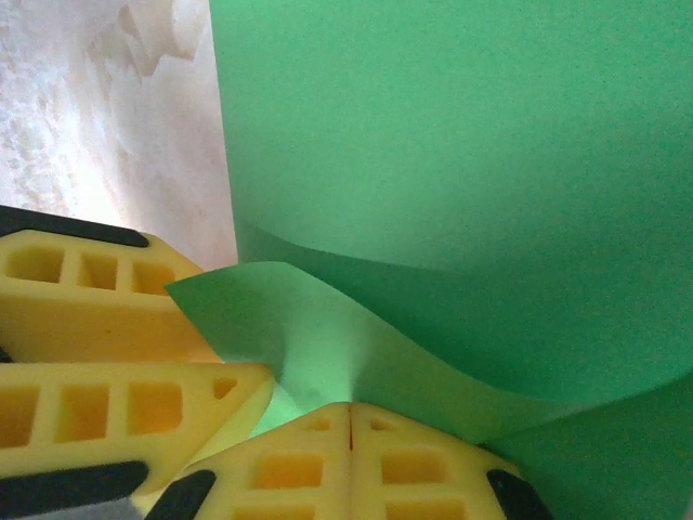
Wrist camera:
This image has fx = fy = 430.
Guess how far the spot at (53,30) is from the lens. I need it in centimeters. 17.7 centimeters.
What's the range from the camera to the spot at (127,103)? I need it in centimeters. 14.2 centimeters.
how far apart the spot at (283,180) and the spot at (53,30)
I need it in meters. 0.160 meters.
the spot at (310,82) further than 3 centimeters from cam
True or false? True.
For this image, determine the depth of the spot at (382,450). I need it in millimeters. 71 millimeters.
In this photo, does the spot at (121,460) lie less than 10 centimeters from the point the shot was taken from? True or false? True.
